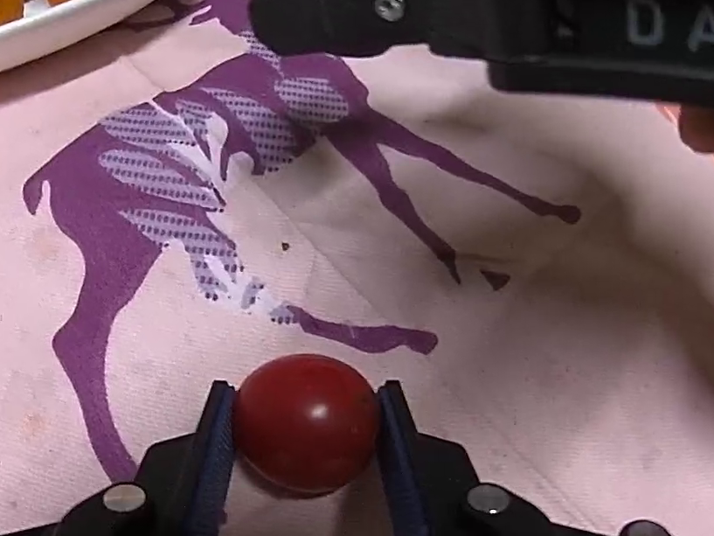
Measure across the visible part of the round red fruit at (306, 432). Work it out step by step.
Physical size ≈ 3.1 cm
Opposite edges: (306, 353), (306, 497)
Size in pixels = 497 - 353 = 144 px
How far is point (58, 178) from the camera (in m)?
0.16
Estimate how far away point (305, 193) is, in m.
0.17
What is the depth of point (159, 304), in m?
0.14
